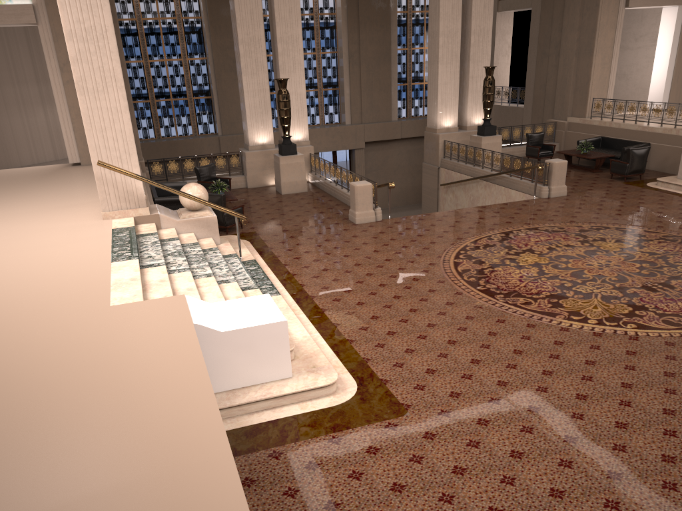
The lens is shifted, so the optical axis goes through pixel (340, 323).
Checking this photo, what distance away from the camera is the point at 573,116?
19.1 meters

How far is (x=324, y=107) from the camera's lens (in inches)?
934

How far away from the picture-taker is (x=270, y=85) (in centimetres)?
2271

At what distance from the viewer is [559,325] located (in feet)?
24.4

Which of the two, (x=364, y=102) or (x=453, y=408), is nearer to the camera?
(x=453, y=408)

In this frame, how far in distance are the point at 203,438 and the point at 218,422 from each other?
7.9 inches

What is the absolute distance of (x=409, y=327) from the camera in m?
7.59

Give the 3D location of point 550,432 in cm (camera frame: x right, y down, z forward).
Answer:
(193, 101, 541)

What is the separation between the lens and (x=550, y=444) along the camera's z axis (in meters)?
5.24

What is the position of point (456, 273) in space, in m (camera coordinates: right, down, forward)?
(1.84, -0.78, 9.37)

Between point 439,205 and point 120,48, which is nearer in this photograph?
point 120,48

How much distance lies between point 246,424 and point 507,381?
9.10 ft

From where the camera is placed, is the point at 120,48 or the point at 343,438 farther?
the point at 120,48

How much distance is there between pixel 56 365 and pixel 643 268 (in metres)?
8.41

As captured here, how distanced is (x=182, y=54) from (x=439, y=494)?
21.0 meters

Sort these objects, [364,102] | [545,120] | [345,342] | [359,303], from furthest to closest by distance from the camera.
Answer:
[364,102]
[545,120]
[359,303]
[345,342]

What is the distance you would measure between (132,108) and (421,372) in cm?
1200

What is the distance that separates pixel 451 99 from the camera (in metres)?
17.6

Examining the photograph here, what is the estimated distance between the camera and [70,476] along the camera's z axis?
3.60m

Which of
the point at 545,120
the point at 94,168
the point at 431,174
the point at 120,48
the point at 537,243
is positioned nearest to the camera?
the point at 94,168

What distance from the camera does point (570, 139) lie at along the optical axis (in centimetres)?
1892

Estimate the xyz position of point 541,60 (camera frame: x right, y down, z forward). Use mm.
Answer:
(6854, -9002, 20096)

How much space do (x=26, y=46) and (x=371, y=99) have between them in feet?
40.8
